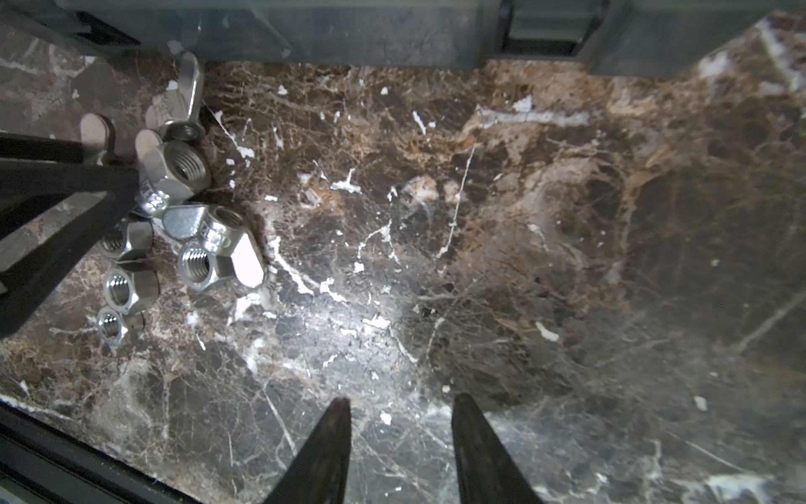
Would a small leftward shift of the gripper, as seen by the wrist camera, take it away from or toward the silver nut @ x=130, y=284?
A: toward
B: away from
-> A
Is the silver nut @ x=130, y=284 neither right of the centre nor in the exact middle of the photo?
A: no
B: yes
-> B
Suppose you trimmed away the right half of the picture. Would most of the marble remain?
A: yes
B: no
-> B
